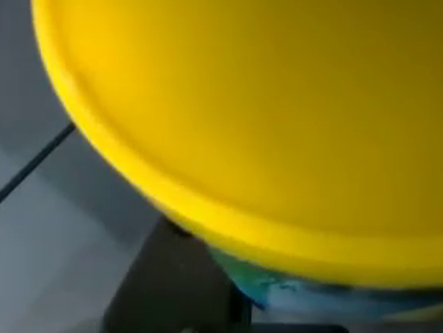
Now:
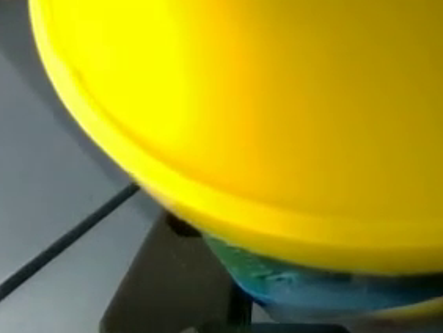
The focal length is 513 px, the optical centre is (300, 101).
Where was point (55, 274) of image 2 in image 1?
out of view
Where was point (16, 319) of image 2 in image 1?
out of view
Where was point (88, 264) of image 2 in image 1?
[1, 232]
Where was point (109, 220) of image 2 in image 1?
[15, 193]
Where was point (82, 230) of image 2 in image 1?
out of view
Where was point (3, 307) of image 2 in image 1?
out of view
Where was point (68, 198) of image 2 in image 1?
out of view
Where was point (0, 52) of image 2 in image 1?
out of view
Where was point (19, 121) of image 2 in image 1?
out of view
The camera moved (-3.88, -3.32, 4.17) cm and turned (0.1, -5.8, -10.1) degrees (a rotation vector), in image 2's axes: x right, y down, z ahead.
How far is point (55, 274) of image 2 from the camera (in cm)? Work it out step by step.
In image 1: out of view, so can't triangulate
Depth by eye ≈ 23.5 cm
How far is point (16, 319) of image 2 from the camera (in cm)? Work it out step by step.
In image 1: out of view, so can't triangulate
Depth by eye ≈ 22.4 cm
